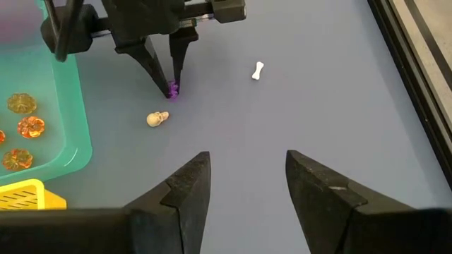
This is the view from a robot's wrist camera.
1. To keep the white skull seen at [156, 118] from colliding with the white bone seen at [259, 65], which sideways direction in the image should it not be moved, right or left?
right
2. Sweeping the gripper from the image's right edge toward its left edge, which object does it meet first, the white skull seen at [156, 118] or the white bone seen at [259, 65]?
the white bone
